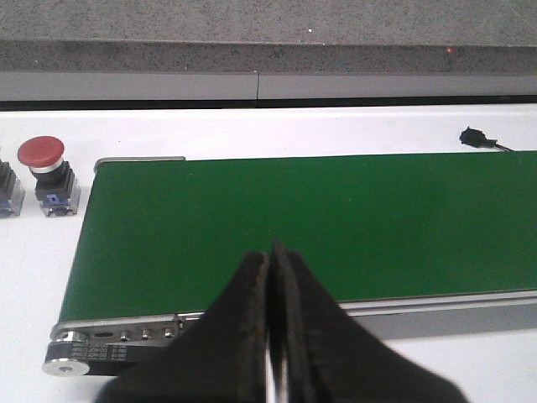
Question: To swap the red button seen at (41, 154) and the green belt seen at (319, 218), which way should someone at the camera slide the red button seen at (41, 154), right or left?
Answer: right

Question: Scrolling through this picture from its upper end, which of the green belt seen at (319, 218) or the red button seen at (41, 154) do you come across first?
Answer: the red button

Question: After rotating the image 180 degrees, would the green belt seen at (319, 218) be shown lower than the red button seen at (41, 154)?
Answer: no

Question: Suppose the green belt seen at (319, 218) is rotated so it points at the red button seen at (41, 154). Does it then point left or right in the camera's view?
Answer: left

